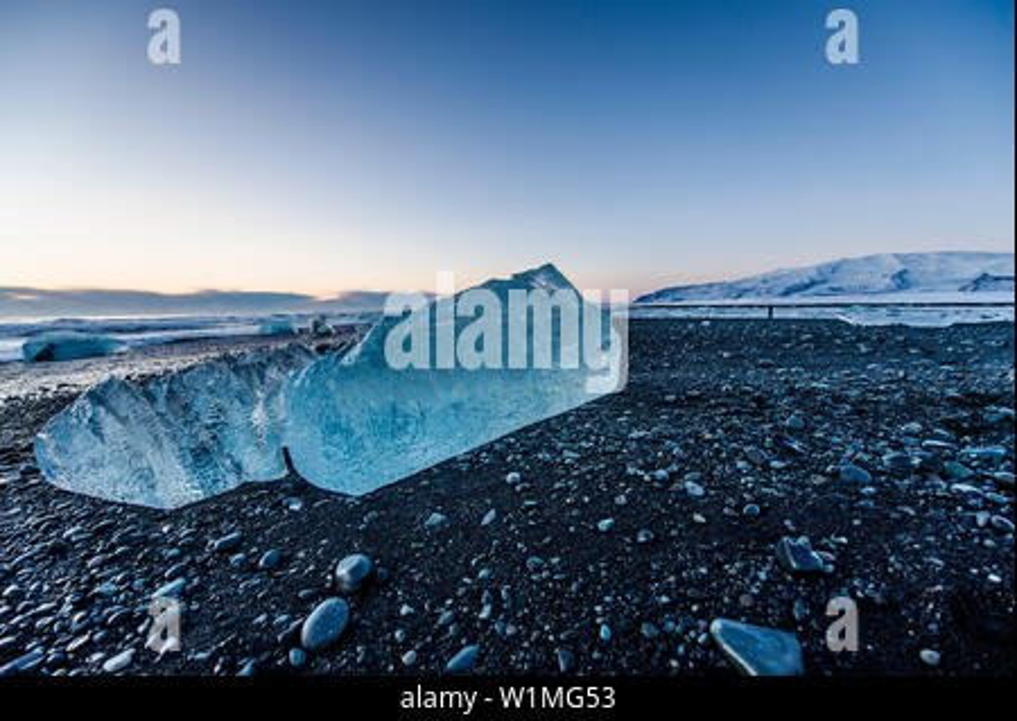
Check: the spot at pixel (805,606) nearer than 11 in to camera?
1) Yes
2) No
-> 2)
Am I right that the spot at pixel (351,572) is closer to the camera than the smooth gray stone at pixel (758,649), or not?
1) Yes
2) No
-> 2)
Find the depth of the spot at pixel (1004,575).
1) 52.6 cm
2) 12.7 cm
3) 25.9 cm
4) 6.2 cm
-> 1)
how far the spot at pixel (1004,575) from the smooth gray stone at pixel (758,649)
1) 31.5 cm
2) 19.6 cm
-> 1)
